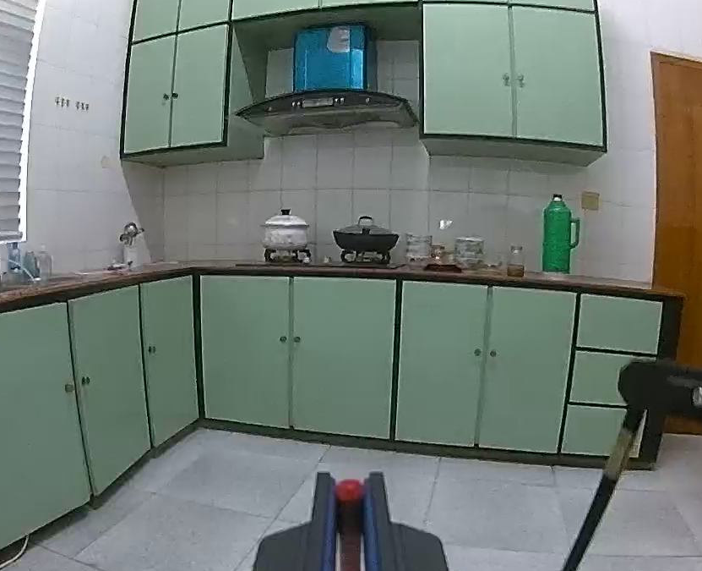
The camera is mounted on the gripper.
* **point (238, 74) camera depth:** 2.5 m.
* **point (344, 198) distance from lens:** 2.7 m.
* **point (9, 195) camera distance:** 1.8 m.
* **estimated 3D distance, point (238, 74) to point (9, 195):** 1.2 m.
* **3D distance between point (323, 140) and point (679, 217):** 1.9 m.
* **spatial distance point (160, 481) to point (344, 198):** 1.7 m.
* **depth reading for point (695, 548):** 1.3 m.
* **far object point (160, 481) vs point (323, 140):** Point (323, 140).
